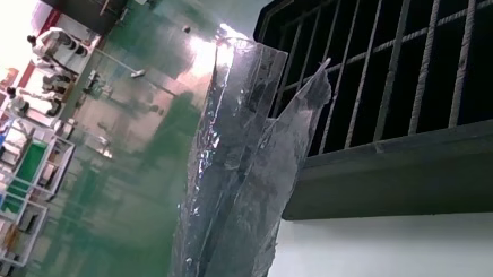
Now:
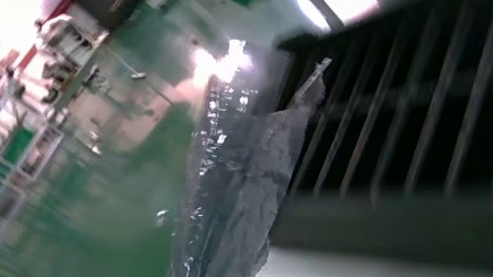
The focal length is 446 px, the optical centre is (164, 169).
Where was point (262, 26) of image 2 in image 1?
[250, 1]
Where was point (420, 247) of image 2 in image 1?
[435, 191]
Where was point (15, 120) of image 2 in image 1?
[24, 138]
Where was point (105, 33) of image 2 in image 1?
[98, 37]
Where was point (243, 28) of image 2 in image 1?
[232, 7]
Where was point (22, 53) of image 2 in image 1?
[20, 71]
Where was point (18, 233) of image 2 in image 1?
[46, 248]
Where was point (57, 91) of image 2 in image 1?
[59, 102]
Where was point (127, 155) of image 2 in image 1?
[139, 154]
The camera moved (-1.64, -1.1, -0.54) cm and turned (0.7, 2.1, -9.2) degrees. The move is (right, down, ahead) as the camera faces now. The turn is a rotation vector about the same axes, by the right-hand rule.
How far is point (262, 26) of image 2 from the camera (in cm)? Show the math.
Same point in image 1: (250, 1)
Lens distortion: small
Corrected for the turn = (250, 1) rotated by (-0.7, -2.1, 9.2) degrees = (258, 23)
Shift in x = 258 - 262 = -4 px, too small to triangulate
Estimated depth ≈ 332.9 cm
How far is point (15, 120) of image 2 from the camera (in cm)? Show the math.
Same point in image 1: (24, 138)
Lens distortion: small
Corrected for the turn = (24, 138) rotated by (-0.7, -2.1, 9.2) degrees = (12, 120)
Shift in x = 12 - 15 = -3 px, too small to triangulate
Estimated depth ≈ 651.2 cm
